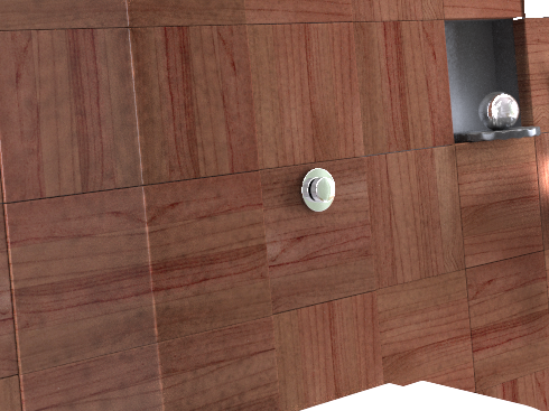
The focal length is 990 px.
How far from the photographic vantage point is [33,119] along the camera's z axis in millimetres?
1830

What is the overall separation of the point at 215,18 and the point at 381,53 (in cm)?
41

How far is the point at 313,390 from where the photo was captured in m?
1.63

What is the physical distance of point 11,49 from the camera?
5.90 ft

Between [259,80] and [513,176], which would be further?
[259,80]

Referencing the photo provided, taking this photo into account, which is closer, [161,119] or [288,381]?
[288,381]

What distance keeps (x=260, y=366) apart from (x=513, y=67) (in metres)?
0.75

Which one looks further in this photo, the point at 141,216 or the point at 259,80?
the point at 141,216

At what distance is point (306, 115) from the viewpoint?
5.11 ft

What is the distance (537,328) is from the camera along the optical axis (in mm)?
1268

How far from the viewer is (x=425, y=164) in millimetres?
1377

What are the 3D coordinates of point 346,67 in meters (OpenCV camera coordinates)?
(0.11, -0.20, 1.47)

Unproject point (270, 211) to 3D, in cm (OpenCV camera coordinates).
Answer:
(-1, 1, 166)

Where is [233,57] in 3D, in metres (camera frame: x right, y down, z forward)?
(-0.07, -0.25, 1.69)

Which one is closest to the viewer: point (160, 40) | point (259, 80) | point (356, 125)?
point (356, 125)

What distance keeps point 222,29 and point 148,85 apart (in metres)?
0.28

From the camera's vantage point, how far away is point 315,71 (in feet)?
5.02

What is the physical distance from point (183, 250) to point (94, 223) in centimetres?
18

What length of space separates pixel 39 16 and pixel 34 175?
301 mm

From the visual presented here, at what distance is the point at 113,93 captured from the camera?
1934 millimetres

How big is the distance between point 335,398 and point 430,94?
0.52 m

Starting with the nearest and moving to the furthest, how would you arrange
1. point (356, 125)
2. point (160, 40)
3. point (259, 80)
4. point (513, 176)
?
point (513, 176) < point (356, 125) < point (259, 80) < point (160, 40)

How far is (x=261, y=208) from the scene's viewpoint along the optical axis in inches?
66.2
